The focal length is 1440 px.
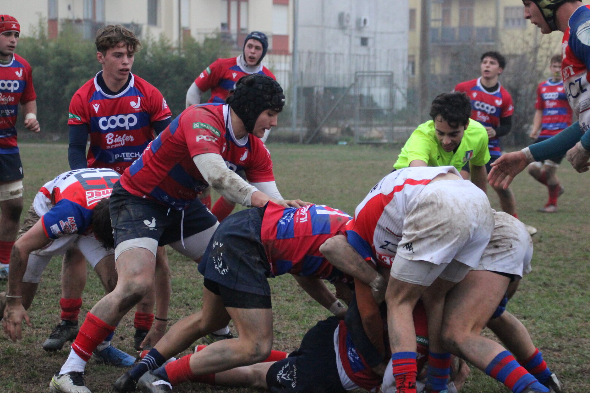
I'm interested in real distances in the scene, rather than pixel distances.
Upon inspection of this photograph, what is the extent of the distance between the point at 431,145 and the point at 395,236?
14.1 ft

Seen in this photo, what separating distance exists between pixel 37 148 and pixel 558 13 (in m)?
31.9

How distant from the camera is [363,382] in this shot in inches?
286

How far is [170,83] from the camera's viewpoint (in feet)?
159

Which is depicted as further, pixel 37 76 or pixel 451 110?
pixel 37 76

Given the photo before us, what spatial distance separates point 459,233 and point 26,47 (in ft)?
139

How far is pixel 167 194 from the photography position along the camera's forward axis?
811 cm

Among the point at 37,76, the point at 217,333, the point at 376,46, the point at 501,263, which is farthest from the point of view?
the point at 376,46

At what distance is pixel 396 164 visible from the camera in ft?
37.2

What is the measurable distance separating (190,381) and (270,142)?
3864 centimetres

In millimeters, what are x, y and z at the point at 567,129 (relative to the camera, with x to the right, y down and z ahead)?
(1436, -351, 7552)

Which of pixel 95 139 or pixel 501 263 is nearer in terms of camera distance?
pixel 501 263

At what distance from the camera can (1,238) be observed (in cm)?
1238

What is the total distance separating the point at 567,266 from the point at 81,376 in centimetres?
713

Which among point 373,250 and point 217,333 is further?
point 217,333

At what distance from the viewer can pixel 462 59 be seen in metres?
47.6

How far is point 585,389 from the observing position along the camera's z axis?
7569mm

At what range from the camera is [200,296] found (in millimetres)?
11284

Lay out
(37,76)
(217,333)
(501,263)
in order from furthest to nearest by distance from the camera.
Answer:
(37,76)
(217,333)
(501,263)

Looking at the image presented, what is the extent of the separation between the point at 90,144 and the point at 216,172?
3.41 meters

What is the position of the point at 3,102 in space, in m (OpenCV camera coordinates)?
(-2.59, -0.84, 12.81)

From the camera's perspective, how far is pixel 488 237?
21.7 feet

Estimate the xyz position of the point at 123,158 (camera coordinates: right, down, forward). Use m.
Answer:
(-1.24, -0.27, 10.45)
